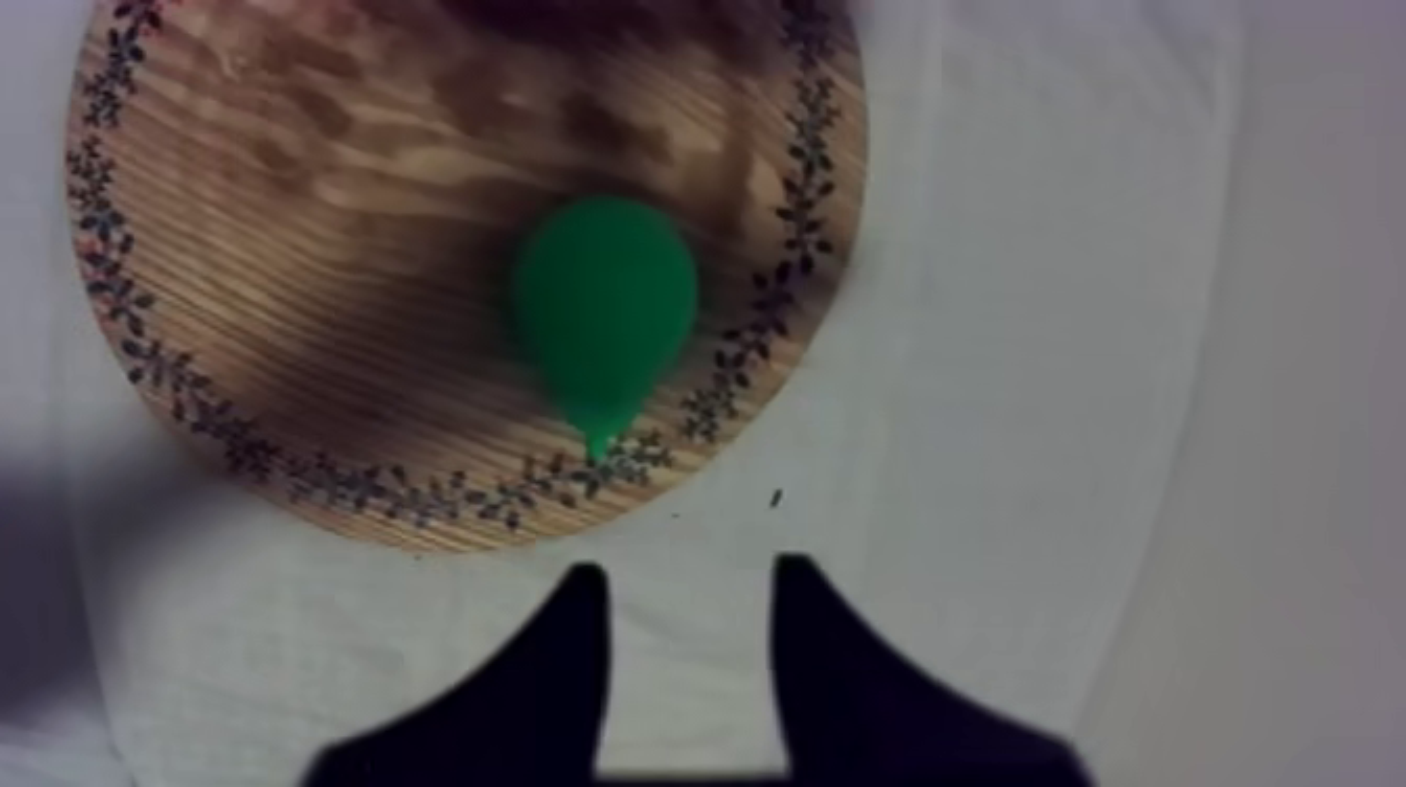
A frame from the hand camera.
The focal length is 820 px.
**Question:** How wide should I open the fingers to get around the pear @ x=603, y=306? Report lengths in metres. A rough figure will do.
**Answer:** 0.06

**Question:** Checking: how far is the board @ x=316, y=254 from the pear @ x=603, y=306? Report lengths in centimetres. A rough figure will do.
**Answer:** 11

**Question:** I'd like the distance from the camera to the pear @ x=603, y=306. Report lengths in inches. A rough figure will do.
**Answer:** 10

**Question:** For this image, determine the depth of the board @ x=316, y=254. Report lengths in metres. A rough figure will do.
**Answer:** 0.26

